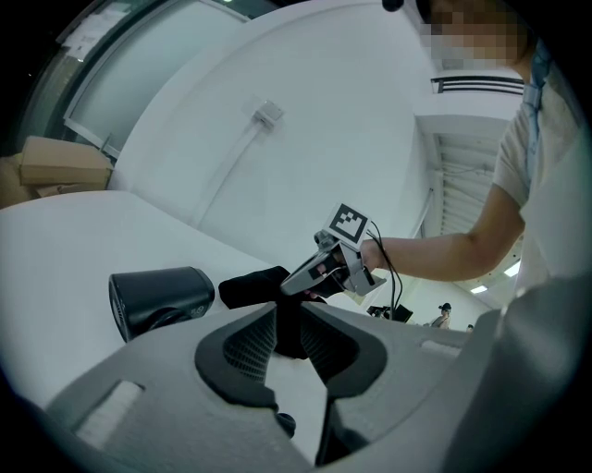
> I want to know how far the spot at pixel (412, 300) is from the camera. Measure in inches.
Somewhere near 141 in.
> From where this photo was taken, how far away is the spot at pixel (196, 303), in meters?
Maybe 0.14 m.
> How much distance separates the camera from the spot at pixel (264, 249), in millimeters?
Depth: 618 mm.
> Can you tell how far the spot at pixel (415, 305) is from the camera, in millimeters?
Close to 3451 mm.
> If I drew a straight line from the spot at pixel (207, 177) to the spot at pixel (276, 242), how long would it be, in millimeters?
Approximately 384 mm.
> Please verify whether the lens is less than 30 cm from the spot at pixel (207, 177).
no
